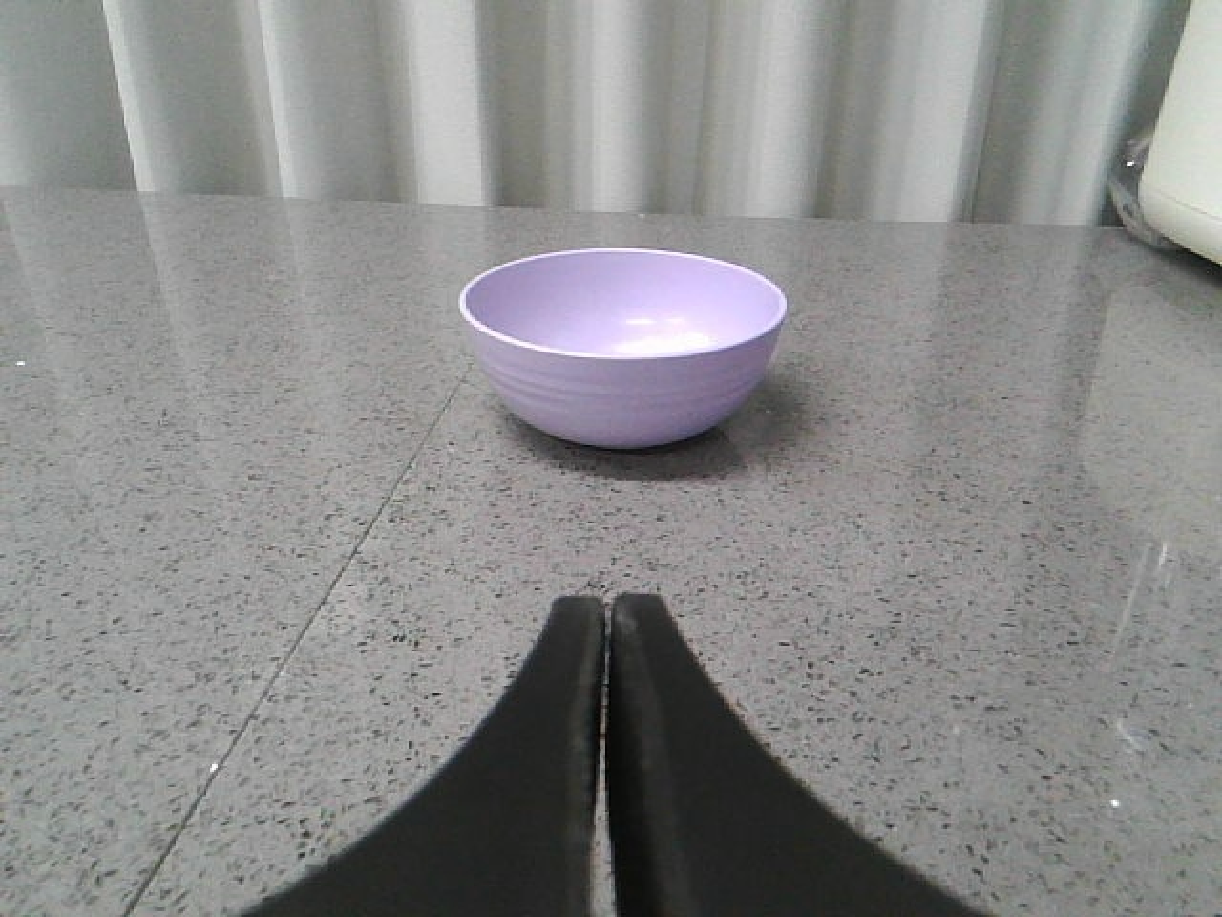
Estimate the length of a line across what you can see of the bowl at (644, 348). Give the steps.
Real span ≈ 11.4 cm
Endpoints: (474, 348), (774, 348)
Span in the image = 774 - 474 = 300 px
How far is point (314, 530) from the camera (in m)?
0.333
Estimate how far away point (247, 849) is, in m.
0.216
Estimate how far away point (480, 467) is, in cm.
37.4
